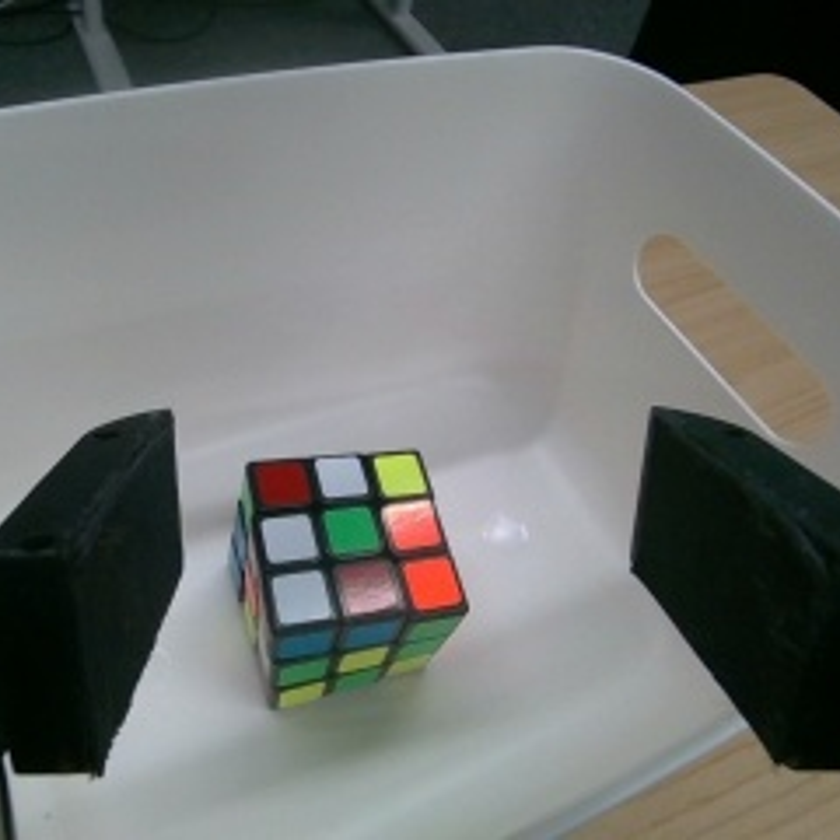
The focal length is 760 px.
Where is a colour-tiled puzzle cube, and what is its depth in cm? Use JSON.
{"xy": [348, 586], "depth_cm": 21.1}
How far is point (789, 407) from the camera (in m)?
0.364
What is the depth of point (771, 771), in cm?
25.8
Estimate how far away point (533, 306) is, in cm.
29.8
